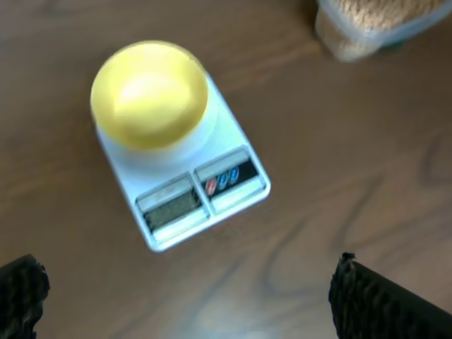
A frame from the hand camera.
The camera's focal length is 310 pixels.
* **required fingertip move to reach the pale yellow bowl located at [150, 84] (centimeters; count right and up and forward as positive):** [-4.7, 0.7, 28.1]
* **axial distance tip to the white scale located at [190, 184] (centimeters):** 23.0
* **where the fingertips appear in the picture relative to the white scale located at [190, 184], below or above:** below
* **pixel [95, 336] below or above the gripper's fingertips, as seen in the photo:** below
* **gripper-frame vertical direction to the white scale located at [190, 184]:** down
